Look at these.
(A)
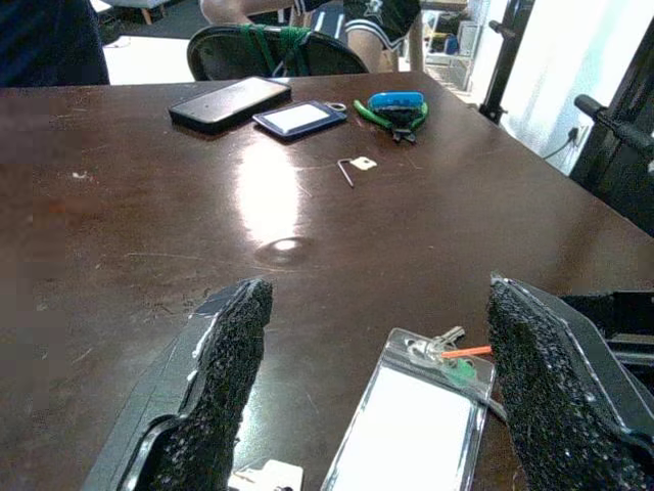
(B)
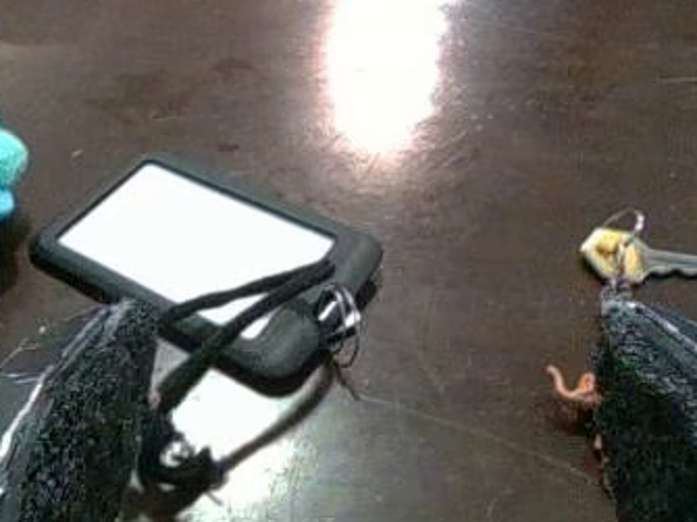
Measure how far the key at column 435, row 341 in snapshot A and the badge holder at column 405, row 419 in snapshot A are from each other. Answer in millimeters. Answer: 61 millimetres
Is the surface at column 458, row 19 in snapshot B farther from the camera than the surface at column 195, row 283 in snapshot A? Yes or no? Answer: yes
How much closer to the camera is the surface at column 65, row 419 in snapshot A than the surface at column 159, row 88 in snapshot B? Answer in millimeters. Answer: 134 millimetres
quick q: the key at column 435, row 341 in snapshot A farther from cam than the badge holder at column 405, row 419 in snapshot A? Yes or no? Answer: yes
